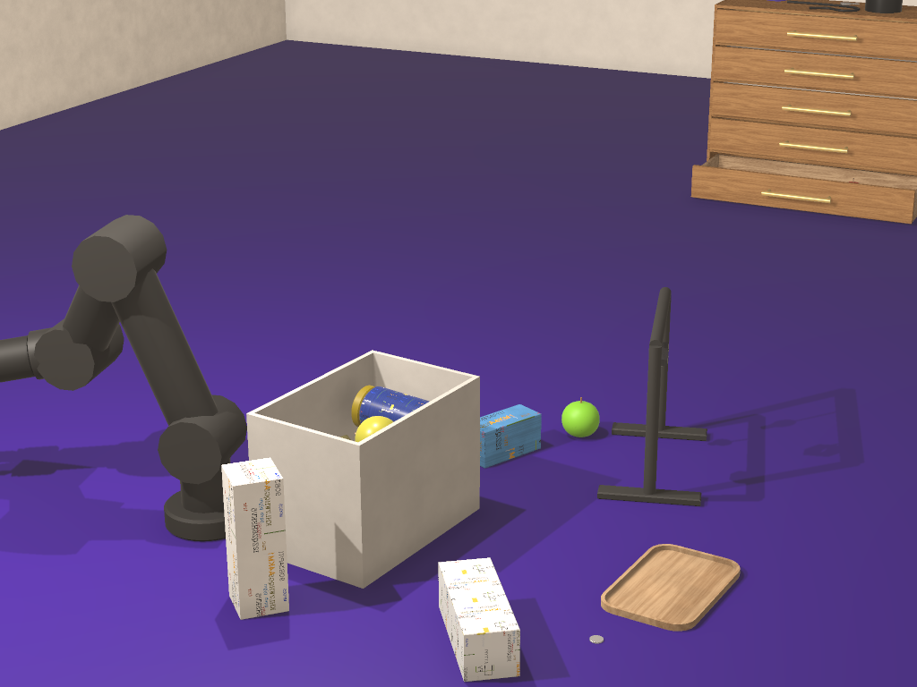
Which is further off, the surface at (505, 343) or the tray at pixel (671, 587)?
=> The surface at (505, 343).
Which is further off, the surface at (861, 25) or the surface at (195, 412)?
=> The surface at (861, 25).
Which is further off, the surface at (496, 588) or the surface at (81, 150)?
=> The surface at (81, 150).
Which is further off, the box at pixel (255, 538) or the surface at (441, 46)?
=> The surface at (441, 46).
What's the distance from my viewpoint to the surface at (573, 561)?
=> Roughly 239cm.
